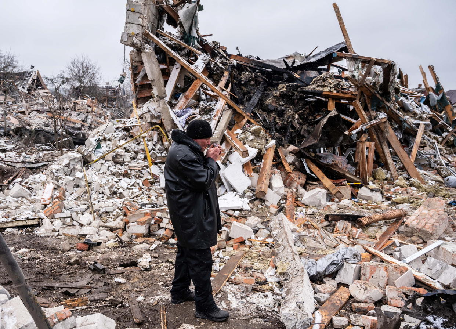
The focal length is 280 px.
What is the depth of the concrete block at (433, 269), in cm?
322.9
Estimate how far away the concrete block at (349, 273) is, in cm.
314.6
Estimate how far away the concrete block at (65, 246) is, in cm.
421.5
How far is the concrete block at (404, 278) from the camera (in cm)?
299.8
